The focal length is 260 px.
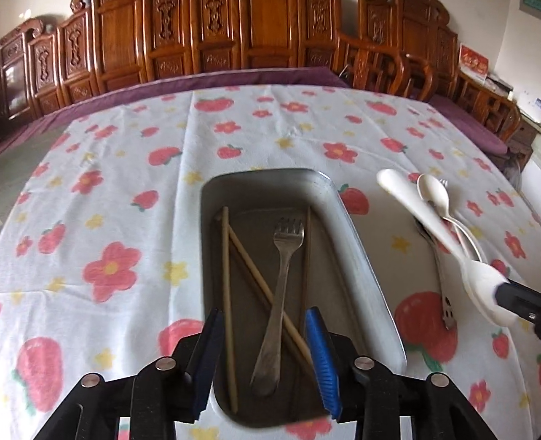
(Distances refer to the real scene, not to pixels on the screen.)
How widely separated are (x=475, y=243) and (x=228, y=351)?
0.323 m

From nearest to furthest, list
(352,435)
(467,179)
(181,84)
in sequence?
(352,435)
(467,179)
(181,84)

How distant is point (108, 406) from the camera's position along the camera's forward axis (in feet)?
0.173

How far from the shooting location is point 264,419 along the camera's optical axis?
146 millimetres

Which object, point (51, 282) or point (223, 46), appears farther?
point (223, 46)

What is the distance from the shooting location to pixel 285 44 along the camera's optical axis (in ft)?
3.340

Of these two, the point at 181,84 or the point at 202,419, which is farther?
the point at 181,84

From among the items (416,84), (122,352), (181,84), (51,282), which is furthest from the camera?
(181,84)

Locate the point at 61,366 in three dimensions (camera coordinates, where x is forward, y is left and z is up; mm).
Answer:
(149, 192, -126)

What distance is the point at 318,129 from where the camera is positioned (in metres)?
0.423

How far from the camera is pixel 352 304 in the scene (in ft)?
0.695

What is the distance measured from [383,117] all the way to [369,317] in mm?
468

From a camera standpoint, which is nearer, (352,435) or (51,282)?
(352,435)

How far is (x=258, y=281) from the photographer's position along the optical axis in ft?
0.712

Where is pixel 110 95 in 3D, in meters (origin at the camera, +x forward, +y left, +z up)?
(0.912, 0.711, 0.588)

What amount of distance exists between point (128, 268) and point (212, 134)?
255 millimetres

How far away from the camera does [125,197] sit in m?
0.294

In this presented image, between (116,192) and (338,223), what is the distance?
0.915 ft

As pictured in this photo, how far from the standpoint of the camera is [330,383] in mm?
71

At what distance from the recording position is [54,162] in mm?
369

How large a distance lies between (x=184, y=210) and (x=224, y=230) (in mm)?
65

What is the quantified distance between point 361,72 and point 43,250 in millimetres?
1116

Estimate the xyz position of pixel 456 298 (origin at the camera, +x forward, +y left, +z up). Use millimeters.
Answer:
(216, -201, -78)
